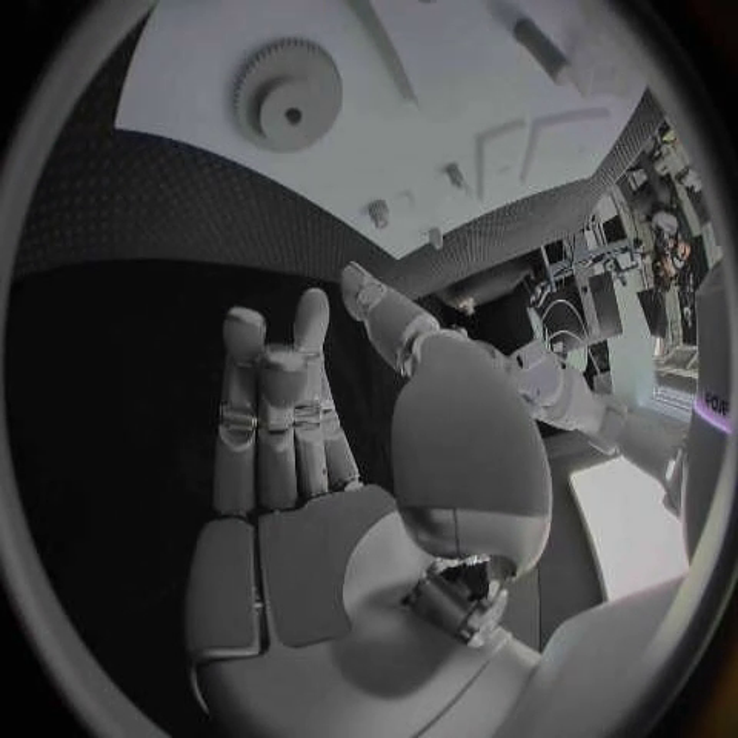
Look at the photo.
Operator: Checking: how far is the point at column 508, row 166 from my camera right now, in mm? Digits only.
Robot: 156
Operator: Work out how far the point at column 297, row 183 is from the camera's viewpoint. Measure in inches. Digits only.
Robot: 5.7
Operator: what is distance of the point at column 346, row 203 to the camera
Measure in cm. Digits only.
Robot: 18.9
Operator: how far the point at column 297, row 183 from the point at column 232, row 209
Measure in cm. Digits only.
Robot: 6.1
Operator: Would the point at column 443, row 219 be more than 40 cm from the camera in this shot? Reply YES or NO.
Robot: NO
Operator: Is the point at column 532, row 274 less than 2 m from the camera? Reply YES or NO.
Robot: YES
